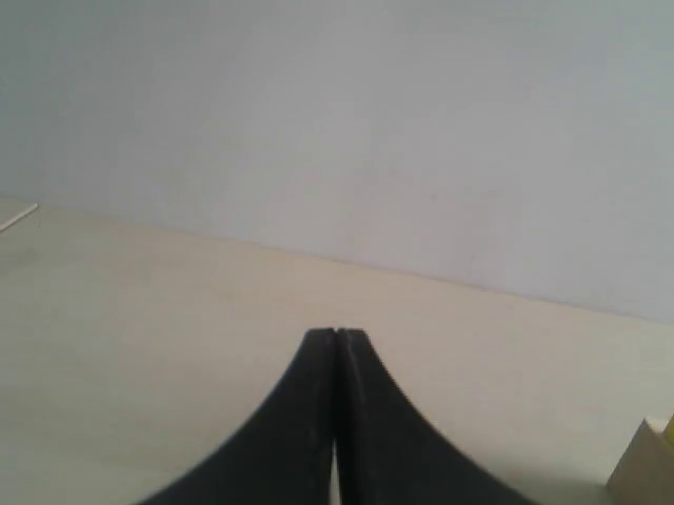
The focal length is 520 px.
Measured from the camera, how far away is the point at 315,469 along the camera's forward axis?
0.215 ft

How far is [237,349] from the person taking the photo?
510 millimetres

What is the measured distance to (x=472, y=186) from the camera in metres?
0.675

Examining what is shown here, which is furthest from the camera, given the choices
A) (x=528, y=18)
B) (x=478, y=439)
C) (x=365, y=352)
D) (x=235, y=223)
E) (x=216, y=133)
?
(x=235, y=223)

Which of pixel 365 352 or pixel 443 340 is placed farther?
pixel 443 340

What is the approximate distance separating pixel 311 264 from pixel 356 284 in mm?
70

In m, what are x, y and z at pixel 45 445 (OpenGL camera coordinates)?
(-0.207, -0.155, -0.376)

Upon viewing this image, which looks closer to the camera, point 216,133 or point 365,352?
point 365,352

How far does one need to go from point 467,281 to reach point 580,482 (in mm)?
324

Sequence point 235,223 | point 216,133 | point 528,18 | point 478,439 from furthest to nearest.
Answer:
point 235,223, point 216,133, point 528,18, point 478,439

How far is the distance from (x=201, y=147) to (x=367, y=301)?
0.284 metres

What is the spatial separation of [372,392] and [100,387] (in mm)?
414

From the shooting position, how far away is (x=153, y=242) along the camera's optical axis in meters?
0.667

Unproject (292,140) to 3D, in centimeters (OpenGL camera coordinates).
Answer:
(-5.4, 11.2, -65.3)

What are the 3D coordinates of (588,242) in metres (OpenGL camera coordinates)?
(0.343, -0.018, -0.708)

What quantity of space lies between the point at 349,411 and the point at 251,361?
1.415 ft

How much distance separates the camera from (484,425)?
1.581 feet

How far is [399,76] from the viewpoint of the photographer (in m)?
0.620

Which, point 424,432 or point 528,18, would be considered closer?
point 424,432

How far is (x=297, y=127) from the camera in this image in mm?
646

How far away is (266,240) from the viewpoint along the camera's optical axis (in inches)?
28.05

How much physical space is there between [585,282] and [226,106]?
542mm

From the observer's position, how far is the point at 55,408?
40.7 cm
